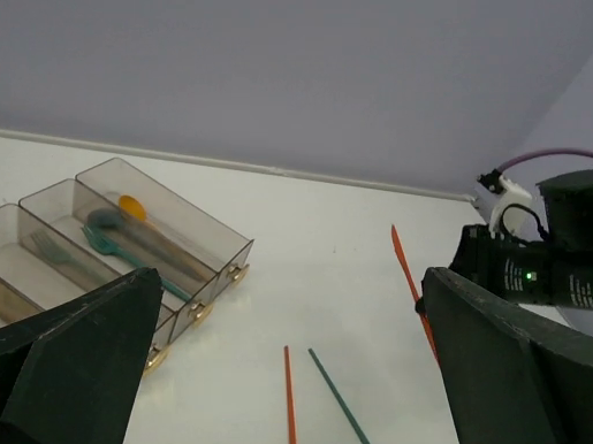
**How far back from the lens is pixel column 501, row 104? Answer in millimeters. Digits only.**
913

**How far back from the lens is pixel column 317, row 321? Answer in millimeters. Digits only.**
604

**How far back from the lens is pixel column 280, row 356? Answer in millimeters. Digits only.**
542

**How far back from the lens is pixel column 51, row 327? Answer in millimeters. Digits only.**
95

